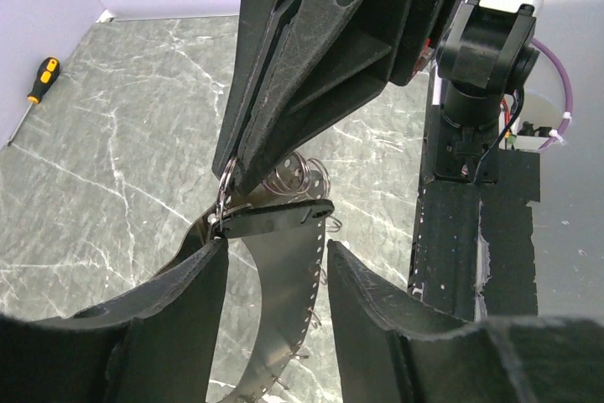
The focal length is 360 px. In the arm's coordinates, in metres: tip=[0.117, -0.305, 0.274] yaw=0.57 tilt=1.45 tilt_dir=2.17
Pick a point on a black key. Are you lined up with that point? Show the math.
Black key: pixel (276, 217)
Where the gripper would land if it went straight down: (336, 354)
Gap right in the image ≈ 0.000 m
Gap up in the image ≈ 0.013 m
Image right, in the arm's axes = (cos(yaw), sin(yaw)) = (cos(0.57), sin(0.57)) = (0.842, 0.540)
Image up, in the arm's axes = (-sin(yaw), cos(yaw)) = (-0.540, 0.842)
Move = gap right × image right + gap up × image up = 0.000 × (0.842, 0.540) + 0.013 × (-0.540, 0.842) = (-0.007, 0.011) m
Target = tip + move = (0.117, -0.305) + (-0.007, 0.011) = (0.110, -0.294) m
Distance to move = √((-0.007)² + 0.011²) = 0.013 m
Lined up (within 0.02 m)? 0.013 < 0.02, so yes
